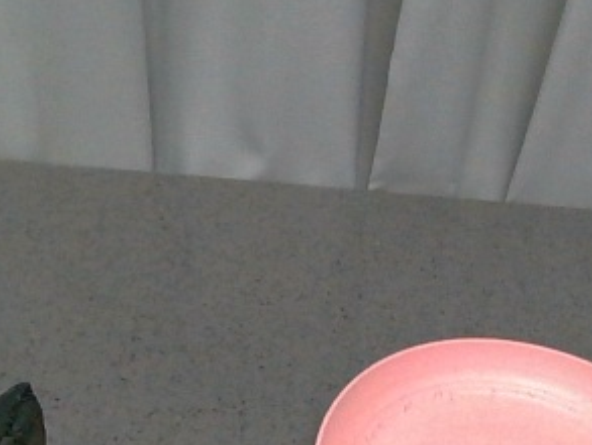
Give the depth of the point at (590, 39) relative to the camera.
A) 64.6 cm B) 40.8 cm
A
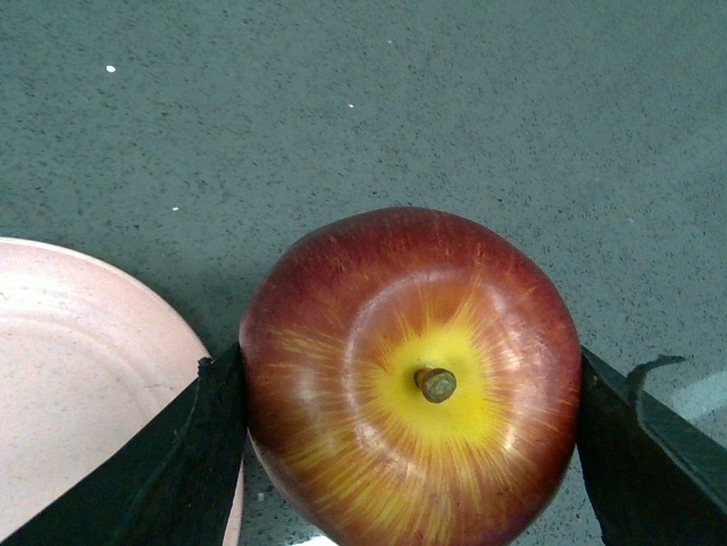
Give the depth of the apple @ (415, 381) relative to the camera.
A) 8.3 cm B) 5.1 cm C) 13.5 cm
A
